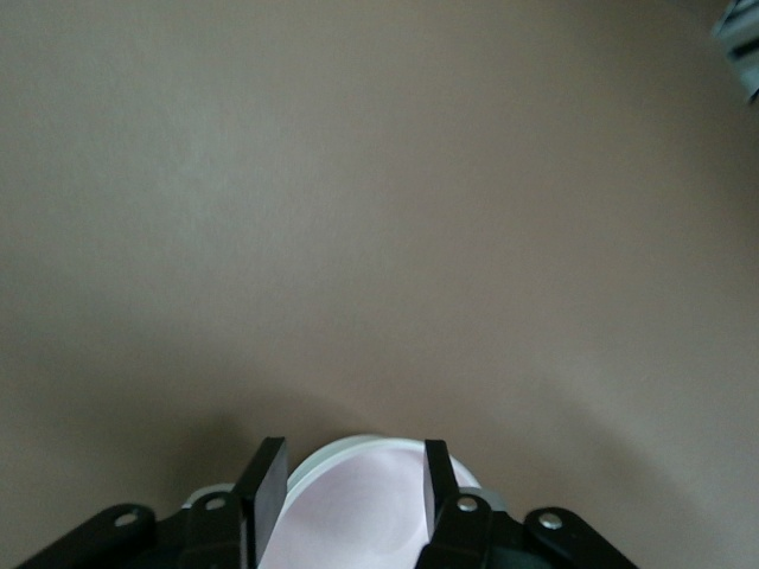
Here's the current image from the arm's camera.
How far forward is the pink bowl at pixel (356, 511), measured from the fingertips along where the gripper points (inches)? 3.2 inches.
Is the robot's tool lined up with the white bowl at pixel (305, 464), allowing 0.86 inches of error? No.
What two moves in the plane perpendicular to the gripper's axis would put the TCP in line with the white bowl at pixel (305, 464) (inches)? Left by 1.2 inches / down by 1.4 inches.
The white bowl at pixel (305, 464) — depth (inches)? 9.4 inches.
